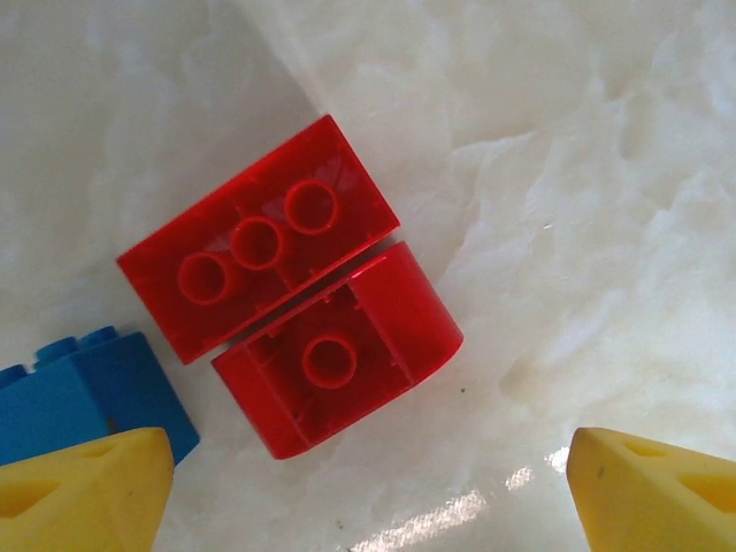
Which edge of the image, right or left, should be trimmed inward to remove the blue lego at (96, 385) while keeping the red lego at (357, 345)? left
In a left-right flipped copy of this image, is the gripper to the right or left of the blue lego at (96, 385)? left
